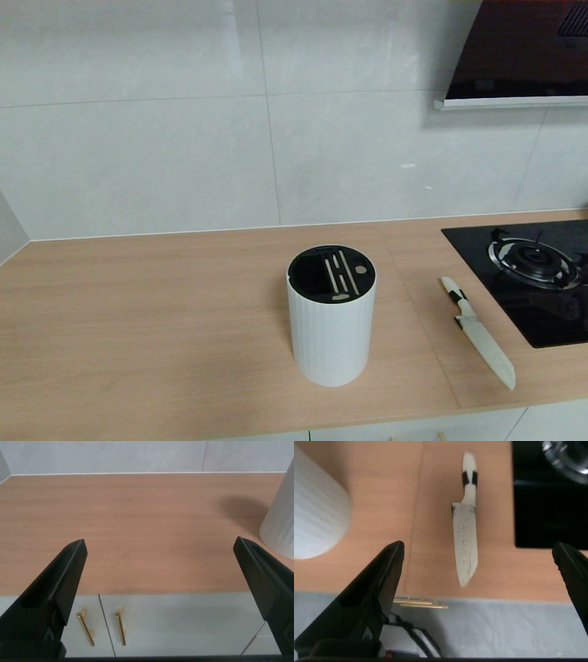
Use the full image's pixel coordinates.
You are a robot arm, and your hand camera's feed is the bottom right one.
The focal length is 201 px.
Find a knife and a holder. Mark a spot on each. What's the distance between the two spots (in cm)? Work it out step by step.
Knife: at (466, 533), depth ≈ 37.3 cm
Holder: at (301, 502), depth ≈ 27.3 cm
Difference in the image plane ≈ 22.9 cm
Depth difference = 37.3 − 27.3 = 10.0 cm
Distance = √(difference in the image plane² + depth difference²) = √(22.9² + 10.0²) = 25.0 cm
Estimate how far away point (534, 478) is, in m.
0.425
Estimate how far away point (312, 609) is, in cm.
112.0
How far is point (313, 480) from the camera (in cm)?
29.5
